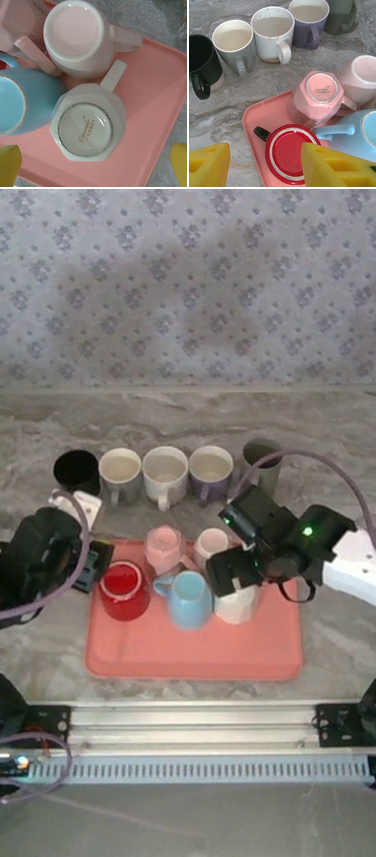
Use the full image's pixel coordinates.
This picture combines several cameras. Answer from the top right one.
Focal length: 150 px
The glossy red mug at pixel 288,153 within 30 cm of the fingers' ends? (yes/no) yes
